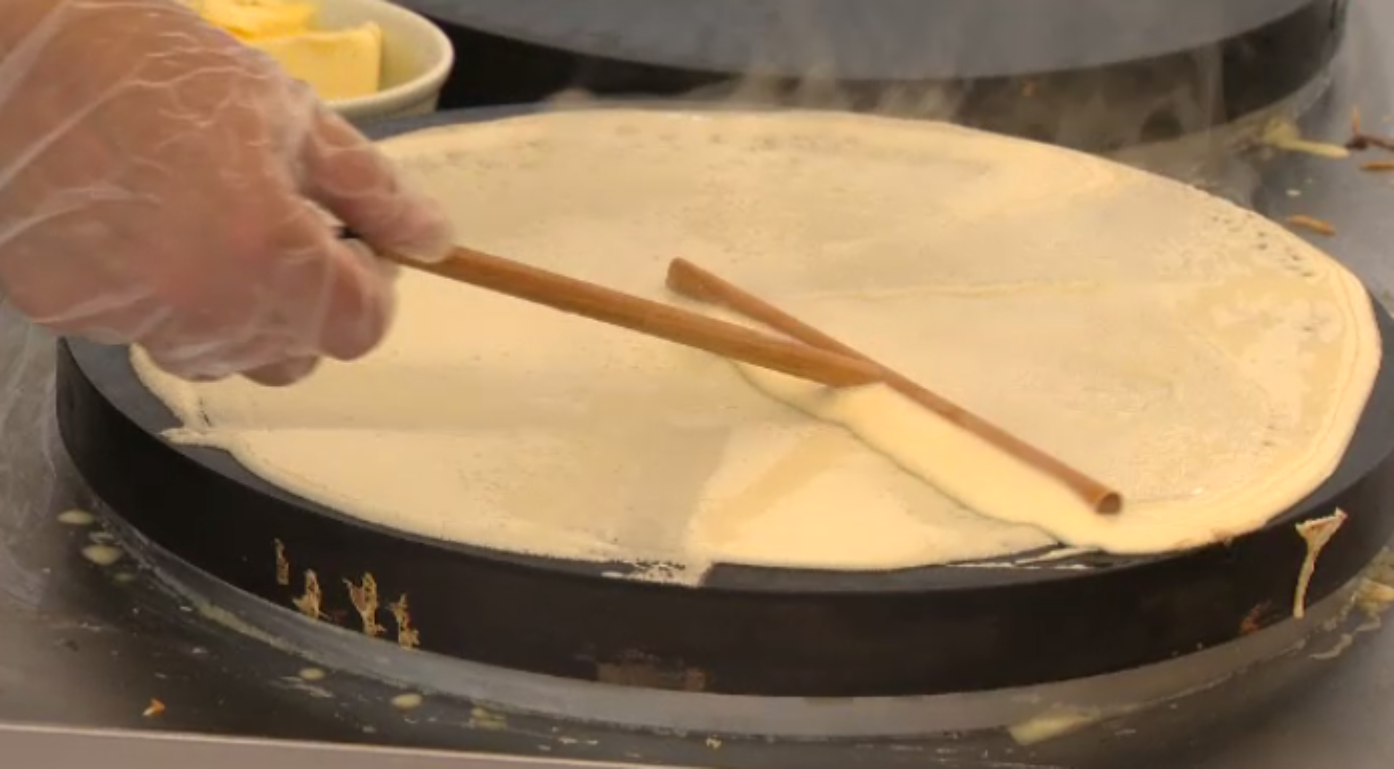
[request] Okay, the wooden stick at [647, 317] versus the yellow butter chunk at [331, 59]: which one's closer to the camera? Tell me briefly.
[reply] The nearer one is the wooden stick.
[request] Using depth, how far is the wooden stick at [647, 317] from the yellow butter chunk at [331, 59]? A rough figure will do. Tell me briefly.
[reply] Somewhere around 312 millimeters.
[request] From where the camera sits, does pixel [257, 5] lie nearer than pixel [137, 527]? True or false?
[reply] False.
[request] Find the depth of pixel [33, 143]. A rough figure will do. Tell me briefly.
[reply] It's about 684 millimeters away.
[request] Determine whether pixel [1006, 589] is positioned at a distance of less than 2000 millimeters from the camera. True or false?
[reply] True.
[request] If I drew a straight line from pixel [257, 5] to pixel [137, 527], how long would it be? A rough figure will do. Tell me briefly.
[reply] Roughly 344 millimeters in a straight line.
